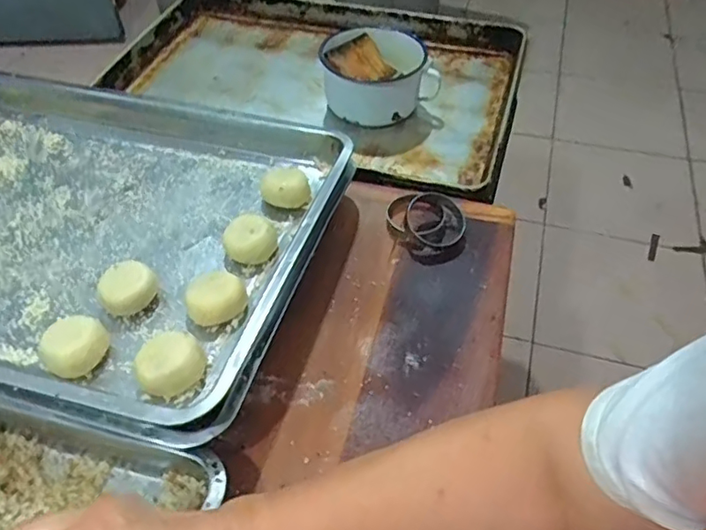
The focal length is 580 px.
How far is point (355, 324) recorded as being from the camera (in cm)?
58.6

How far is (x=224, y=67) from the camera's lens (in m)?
0.963

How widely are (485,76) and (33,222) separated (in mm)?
686

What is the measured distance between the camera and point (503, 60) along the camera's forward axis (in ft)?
3.046

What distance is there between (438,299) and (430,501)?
28.5 centimetres

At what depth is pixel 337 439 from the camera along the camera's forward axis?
0.502 m

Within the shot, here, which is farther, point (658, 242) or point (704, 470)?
point (658, 242)

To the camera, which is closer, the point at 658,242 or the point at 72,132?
the point at 72,132

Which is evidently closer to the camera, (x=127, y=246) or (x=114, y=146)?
(x=127, y=246)

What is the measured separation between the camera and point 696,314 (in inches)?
56.14

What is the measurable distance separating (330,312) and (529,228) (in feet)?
3.350

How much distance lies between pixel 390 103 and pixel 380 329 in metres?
0.372

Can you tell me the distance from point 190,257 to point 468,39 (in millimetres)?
606

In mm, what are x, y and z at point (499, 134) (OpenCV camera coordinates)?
(195, -174, 780)

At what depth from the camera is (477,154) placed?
801 mm

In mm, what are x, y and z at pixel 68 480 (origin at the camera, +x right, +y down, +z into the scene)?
(-228, 173, 468)

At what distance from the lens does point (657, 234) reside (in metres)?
1.454

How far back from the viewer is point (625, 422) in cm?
28.8

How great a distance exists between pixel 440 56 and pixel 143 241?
584 millimetres

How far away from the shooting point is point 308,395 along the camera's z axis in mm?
532

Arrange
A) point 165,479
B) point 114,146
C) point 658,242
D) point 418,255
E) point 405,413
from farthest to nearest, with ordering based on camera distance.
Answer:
1. point 658,242
2. point 114,146
3. point 418,255
4. point 405,413
5. point 165,479

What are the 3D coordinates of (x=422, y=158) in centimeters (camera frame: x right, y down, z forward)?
(9.2, -14.2, 78.0)

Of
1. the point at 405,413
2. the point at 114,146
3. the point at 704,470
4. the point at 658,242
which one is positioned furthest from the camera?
the point at 658,242
